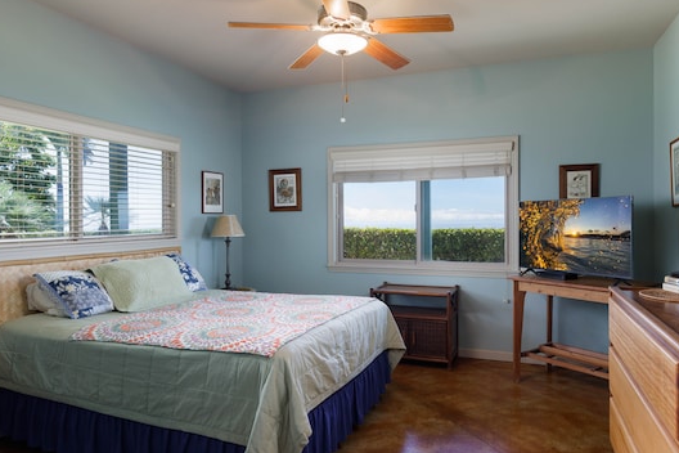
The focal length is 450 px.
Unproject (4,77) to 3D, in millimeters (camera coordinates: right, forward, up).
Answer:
(-2008, 2800, 890)

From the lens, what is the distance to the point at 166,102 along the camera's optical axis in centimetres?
399

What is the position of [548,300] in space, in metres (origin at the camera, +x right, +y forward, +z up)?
(1.78, 3.75, -0.63)

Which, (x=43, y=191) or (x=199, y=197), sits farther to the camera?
(x=199, y=197)

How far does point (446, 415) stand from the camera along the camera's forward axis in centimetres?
294

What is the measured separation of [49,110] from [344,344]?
2.44 metres

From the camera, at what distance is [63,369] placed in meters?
2.37

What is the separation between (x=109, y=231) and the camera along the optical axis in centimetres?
350

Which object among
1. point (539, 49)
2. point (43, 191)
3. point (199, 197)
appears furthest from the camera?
point (199, 197)

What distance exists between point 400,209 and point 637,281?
6.85 feet

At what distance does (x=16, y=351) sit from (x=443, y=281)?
3236 mm

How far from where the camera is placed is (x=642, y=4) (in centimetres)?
285

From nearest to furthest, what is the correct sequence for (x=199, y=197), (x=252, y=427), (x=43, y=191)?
(x=252, y=427) < (x=43, y=191) < (x=199, y=197)

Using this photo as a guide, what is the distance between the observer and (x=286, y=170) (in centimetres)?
481

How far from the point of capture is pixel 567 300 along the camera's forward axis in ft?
12.4

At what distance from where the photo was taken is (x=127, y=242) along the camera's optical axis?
11.8 ft

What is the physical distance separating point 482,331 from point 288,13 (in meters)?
3.09

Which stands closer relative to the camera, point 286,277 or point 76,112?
point 76,112

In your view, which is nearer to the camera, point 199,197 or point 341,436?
point 341,436

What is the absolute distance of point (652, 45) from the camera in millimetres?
3507

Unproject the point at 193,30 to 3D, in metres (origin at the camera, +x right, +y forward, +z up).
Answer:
(-1.06, 3.37, 1.43)

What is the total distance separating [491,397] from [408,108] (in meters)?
2.64

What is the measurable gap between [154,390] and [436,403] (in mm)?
1908
